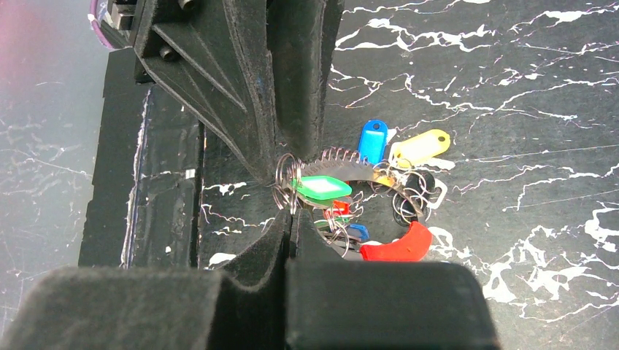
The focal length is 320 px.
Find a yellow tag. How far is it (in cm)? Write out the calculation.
Pixel: (422, 147)
Edges: (392, 159), (449, 137)
Span in pixels = √((449 - 392)² + (159 - 137)²) = 61 px
Real span ≈ 5.2 cm
Depth = focal length × real span / span in pixels = 320 × 5.2 / 61 = 27.3 cm
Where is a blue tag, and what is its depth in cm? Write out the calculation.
Pixel: (372, 142)
Edges: (360, 139), (385, 144)
Span in pixels = √((385 - 360)² + (144 - 139)²) = 25 px
Real span ≈ 2.2 cm
Depth = focal length × real span / span in pixels = 320 × 2.2 / 25 = 28.2 cm
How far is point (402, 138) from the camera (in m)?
0.276
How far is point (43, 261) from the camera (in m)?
0.314
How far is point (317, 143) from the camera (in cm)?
15.9
